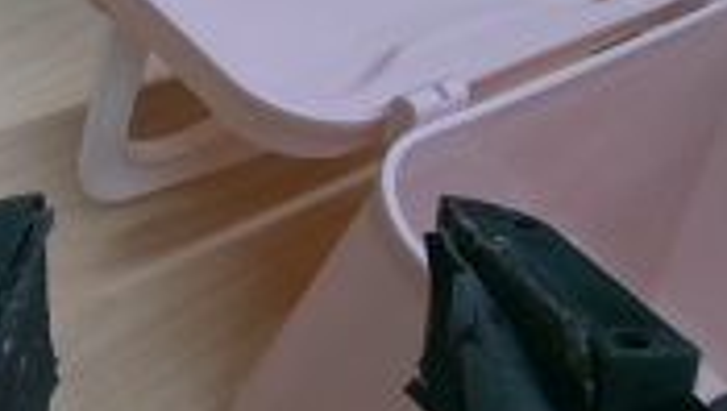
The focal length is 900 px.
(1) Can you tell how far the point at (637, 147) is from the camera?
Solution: 359 mm
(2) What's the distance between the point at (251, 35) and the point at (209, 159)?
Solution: 66 mm
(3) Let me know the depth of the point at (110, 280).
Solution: 299 mm
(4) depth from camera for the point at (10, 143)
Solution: 316 mm
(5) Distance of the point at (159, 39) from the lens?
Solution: 224 mm
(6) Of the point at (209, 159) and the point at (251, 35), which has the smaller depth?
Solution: the point at (251, 35)
